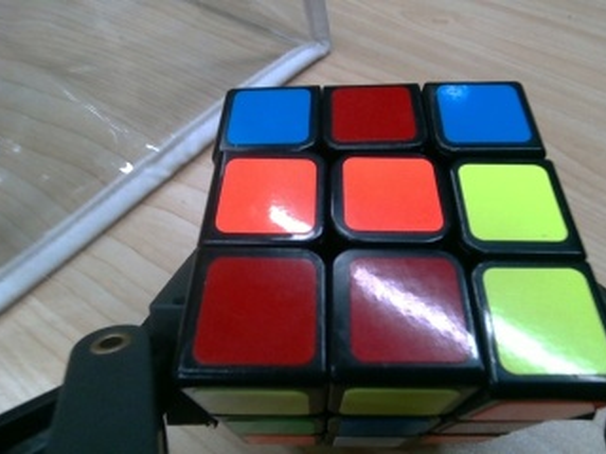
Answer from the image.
Seen from the camera, the surface at x=226, y=29 lies at a depth of 0.228 m.
The depth of the surface at x=438, y=371 is 0.053 m.
The surface at x=461, y=50 appears at a camera distance of 0.212 m.
By my estimate, the surface at x=84, y=182 is 0.164 m from the camera.
